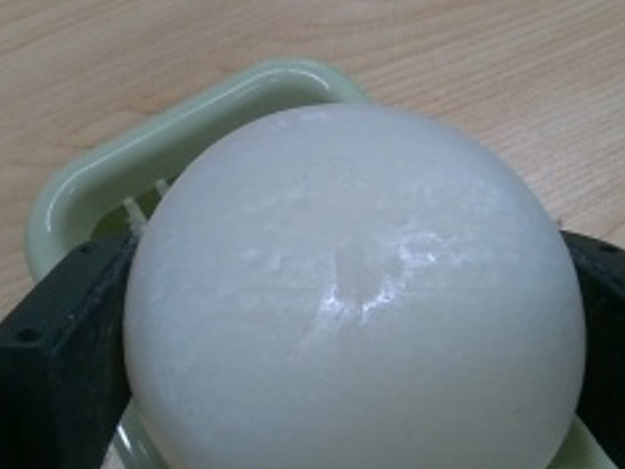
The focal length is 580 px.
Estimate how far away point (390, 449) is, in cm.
6.5
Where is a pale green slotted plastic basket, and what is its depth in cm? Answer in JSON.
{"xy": [101, 197], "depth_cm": 13.1}
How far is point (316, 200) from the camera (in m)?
0.07
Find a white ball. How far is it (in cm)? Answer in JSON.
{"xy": [353, 306], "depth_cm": 6.8}
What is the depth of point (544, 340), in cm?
7.1
